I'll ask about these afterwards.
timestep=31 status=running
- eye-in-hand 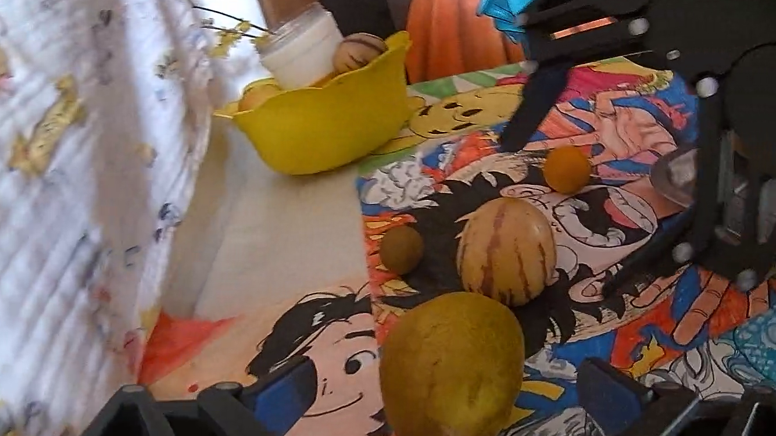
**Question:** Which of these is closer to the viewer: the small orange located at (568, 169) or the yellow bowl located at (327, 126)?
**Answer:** small orange

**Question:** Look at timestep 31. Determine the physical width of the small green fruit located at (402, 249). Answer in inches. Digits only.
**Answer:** 1.1

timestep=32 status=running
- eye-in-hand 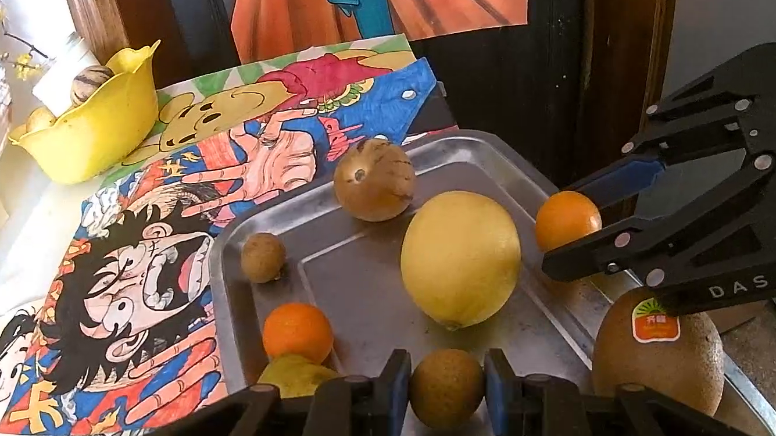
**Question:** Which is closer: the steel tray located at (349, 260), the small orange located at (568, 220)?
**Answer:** small orange

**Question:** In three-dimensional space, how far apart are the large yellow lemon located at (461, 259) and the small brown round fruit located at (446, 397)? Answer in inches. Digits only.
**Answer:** 2.4

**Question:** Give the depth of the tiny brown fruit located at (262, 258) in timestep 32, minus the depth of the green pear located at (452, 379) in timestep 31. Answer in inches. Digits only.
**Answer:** 3.5

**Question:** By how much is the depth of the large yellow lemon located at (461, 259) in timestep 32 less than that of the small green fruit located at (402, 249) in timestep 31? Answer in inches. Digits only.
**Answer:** 3.0

